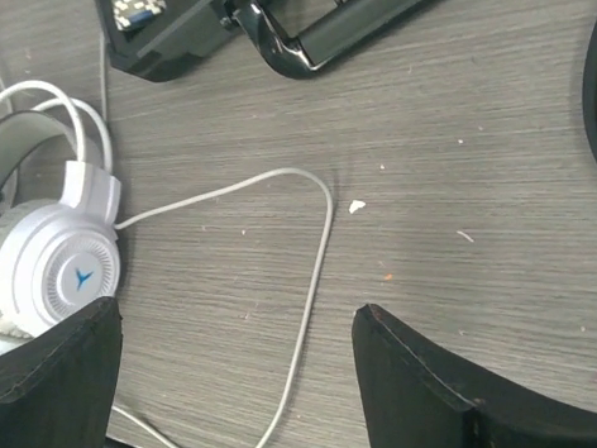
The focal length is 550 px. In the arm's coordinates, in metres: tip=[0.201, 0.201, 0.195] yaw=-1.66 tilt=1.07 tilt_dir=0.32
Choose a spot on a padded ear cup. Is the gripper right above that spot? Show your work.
Padded ear cup: at (9, 220)
Where the gripper would land: (440, 299)
Offset right in the picture ≈ -0.264 m
Offset up in the picture ≈ 0.054 m
Picture right, in the arm's axes = (cos(yaw), sin(yaw)) = (cos(-1.66), sin(-1.66)) = (-0.089, -0.996)
Picture up, in the arm's axes = (-sin(yaw), cos(yaw)) = (0.996, -0.089)
Move = offset right × picture right + offset up × picture up = -0.264 × (-0.089, -0.996) + 0.054 × (0.996, -0.089) = (0.077, 0.258) m
Target = tip + move = (0.201, 0.201) + (0.077, 0.258) = (0.278, 0.459) m
Length of the move = √(0.077² + 0.258²) = 0.269 m
Lined up (within 0.02 m)? 0.269 ≥ 0.02, so no
